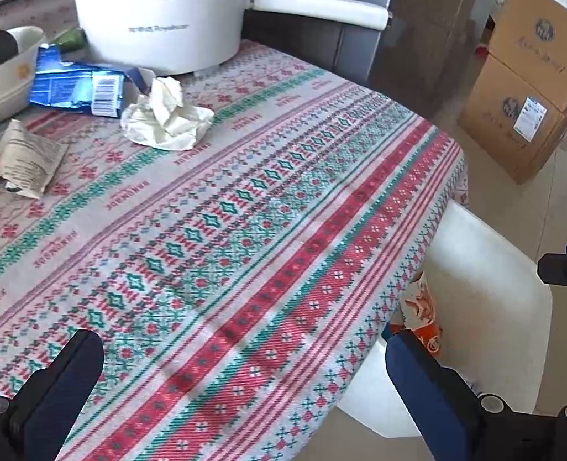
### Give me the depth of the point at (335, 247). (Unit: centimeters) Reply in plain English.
The point at (335, 247) sits about 24.4 centimetres away.

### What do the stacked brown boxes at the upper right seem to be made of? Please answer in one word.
Cardboard

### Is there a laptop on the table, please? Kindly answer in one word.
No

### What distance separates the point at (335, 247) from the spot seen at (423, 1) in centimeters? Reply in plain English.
Just about 56.2 centimetres.

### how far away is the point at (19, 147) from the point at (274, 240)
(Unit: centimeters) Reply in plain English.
approx 23.2 centimetres

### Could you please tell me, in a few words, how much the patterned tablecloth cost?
Can't tell from the photo

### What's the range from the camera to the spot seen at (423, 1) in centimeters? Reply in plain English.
About 49.5 centimetres.

